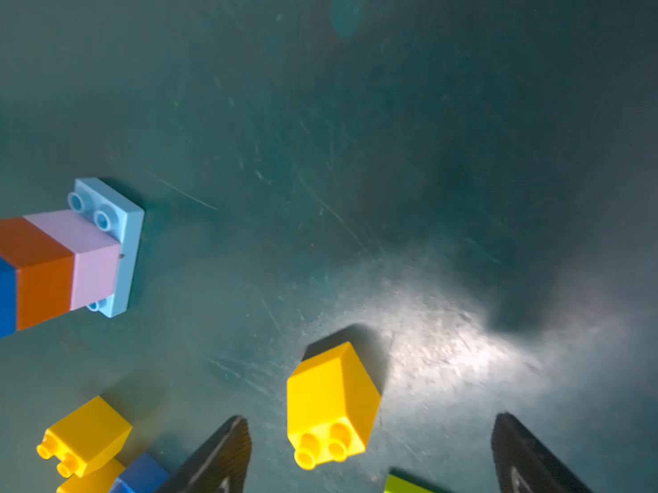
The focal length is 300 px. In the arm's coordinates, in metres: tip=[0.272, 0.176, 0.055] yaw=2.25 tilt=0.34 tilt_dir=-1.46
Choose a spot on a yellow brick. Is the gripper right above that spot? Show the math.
Yellow brick: at (332, 404)
Spot straight below the gripper: (390, 357)
Offset right in the picture ≈ -0.018 m
Offset up in the picture ≈ -0.008 m
Picture right, in the arm's axes = (cos(yaw), sin(yaw)) = (cos(2.25), sin(2.25)) = (-0.628, 0.778)
Picture up, in the arm's axes = (-sin(yaw), cos(yaw)) = (-0.778, -0.628)
Move = offset right · picture right + offset up · picture up = -0.018 · (-0.628, 0.778) + (-0.008) · (-0.778, -0.628) = (0.018, -0.009) m
Goal = tip + move = (0.272, 0.176) + (0.018, -0.009) = (0.290, 0.167) m
Distance to move = √(0.018² + (-0.009)²) = 0.02012 m
Lined up (within 0.02 m)? 0.02012 ≥ 0.02, so no
